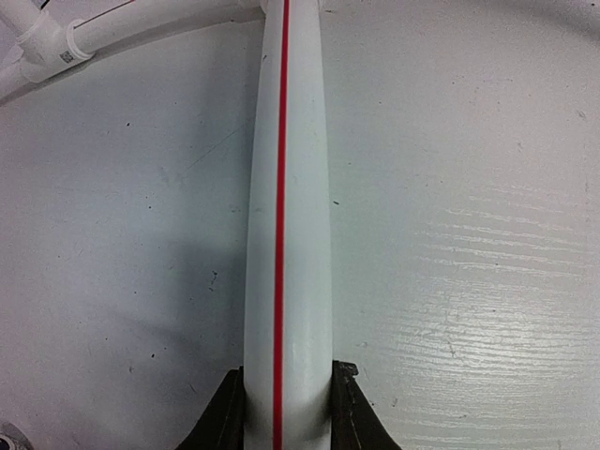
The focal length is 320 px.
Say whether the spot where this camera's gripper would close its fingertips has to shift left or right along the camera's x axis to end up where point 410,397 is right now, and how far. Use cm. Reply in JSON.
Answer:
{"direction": "right", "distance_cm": 3.8}

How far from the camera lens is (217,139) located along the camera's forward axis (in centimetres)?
13.2

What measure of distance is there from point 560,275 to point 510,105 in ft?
0.246

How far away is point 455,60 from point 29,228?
0.243 metres

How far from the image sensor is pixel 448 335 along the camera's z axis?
0.299 feet

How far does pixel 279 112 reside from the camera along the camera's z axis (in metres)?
0.109

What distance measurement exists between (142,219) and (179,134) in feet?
0.139

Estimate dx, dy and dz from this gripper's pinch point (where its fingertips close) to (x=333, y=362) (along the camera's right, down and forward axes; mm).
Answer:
(12, -9, -5)

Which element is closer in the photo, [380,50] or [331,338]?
[331,338]

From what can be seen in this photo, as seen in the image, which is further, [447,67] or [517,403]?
[447,67]

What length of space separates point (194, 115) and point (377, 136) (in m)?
0.083

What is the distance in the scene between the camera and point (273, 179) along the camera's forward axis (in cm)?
10.0

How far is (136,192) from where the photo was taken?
0.431ft

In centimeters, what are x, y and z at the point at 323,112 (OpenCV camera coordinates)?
(1.2, -4.1, 11.8)

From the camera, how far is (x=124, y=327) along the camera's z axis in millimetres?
112

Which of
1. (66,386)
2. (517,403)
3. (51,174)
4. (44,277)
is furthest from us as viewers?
(51,174)

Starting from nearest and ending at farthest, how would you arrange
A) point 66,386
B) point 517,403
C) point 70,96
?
point 517,403, point 66,386, point 70,96

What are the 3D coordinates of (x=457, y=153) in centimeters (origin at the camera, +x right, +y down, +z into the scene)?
(6.4, -2.5, 11.0)

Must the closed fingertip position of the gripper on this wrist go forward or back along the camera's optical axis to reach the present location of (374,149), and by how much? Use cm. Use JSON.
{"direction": "forward", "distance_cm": 2.3}

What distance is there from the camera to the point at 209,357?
0.103m

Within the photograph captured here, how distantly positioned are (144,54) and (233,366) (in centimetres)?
18.2

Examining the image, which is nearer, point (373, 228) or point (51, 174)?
point (373, 228)

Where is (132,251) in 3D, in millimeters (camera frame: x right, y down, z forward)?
(-67, 14, 122)

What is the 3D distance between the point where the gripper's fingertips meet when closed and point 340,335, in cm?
2.1

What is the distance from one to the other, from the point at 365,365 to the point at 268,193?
0.063 m

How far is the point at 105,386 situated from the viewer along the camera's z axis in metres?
0.105

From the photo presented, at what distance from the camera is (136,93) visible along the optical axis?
15.5 centimetres
